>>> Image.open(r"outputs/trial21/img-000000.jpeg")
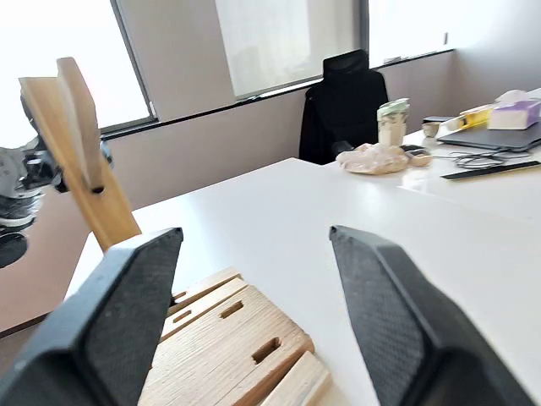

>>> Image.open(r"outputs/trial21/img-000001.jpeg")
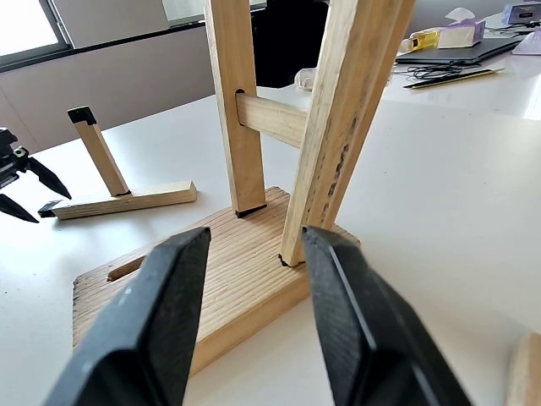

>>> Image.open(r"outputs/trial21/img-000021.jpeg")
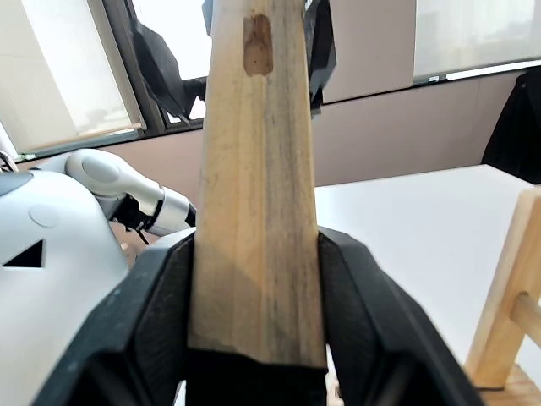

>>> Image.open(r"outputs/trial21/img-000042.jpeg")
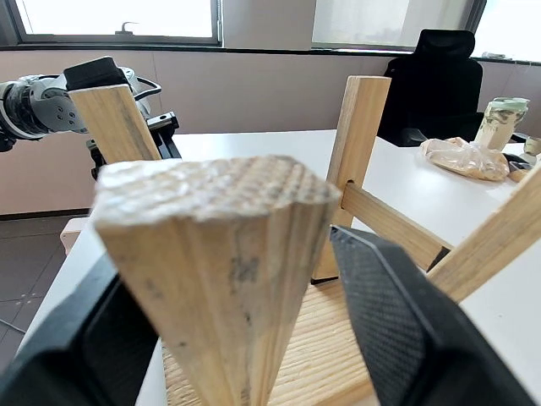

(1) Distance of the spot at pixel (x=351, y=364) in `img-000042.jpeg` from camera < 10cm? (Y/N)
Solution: N
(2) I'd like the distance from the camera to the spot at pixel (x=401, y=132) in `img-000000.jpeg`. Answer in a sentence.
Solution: Measured from the camera, the spot at pixel (x=401, y=132) in `img-000000.jpeg` is 77cm away.
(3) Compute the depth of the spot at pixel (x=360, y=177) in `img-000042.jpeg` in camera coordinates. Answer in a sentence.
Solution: From the lens, the spot at pixel (x=360, y=177) in `img-000042.jpeg` is about 23cm away.
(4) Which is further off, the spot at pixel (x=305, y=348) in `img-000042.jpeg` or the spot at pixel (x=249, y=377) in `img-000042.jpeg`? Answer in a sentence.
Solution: Checking the spot at pixel (x=305, y=348) in `img-000042.jpeg` against the spot at pixel (x=249, y=377) in `img-000042.jpeg`, the farther from the camera turns out to be the spot at pixel (x=305, y=348) in `img-000042.jpeg`.
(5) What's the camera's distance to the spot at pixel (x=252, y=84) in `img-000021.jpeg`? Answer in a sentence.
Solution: The camera depth at the spot at pixel (x=252, y=84) in `img-000021.jpeg` is 10cm.
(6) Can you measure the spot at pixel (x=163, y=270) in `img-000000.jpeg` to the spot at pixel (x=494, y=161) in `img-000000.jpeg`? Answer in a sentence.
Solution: The Euclidean distance from the spot at pixel (x=163, y=270) in `img-000000.jpeg` to the spot at pixel (x=494, y=161) in `img-000000.jpeg` measures 81cm.
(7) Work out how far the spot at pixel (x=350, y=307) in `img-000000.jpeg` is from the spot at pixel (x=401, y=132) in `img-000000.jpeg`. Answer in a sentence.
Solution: As the crow flies, the spot at pixel (x=350, y=307) in `img-000000.jpeg` to the spot at pixel (x=401, y=132) in `img-000000.jpeg` is 83cm.
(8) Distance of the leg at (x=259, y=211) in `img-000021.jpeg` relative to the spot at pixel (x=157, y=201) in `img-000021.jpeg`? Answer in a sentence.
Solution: The distance separating the spot at pixel (x=157, y=201) in `img-000021.jpeg` and the leg at (x=259, y=211) in `img-000021.jpeg` is roughly 34cm.
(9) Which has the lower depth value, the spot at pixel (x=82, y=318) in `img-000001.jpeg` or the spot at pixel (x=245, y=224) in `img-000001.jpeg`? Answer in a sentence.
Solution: The spot at pixel (x=82, y=318) in `img-000001.jpeg` and the spot at pixel (x=245, y=224) in `img-000001.jpeg` differ in depth, and the closer of them is the spot at pixel (x=82, y=318) in `img-000001.jpeg`.
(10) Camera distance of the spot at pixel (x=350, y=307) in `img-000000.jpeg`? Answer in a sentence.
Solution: Measured from the camera, the spot at pixel (x=350, y=307) in `img-000000.jpeg` is 9cm away.
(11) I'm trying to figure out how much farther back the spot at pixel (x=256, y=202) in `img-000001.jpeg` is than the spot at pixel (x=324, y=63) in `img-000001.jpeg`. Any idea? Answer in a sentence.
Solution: The spot at pixel (x=256, y=202) in `img-000001.jpeg` sits deeper in the scene than the spot at pixel (x=324, y=63) in `img-000001.jpeg`, by 14cm.
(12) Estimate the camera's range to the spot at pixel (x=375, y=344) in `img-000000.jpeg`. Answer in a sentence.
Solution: The camera is separated from the spot at pixel (x=375, y=344) in `img-000000.jpeg` by 7cm.
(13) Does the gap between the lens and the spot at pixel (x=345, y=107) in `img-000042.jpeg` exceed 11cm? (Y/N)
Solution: Y
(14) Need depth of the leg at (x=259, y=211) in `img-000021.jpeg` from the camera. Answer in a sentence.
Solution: The range from the camera to the leg at (x=259, y=211) in `img-000021.jpeg` is 9cm.
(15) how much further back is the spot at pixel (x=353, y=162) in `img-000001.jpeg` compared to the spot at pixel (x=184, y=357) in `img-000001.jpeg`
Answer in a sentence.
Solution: The spot at pixel (x=353, y=162) in `img-000001.jpeg` is more remote from the camera than the spot at pixel (x=184, y=357) in `img-000001.jpeg` by 8cm.
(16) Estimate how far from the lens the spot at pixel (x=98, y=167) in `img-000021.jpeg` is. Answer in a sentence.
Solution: The spot at pixel (x=98, y=167) in `img-000021.jpeg` is at a depth of 34cm.
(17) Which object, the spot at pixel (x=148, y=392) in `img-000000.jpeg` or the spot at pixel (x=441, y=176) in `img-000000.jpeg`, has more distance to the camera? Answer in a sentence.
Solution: Between the spot at pixel (x=441, y=176) in `img-000000.jpeg` and the spot at pixel (x=148, y=392) in `img-000000.jpeg`, the one that lies farther from the camera is the spot at pixel (x=441, y=176) in `img-000000.jpeg`.
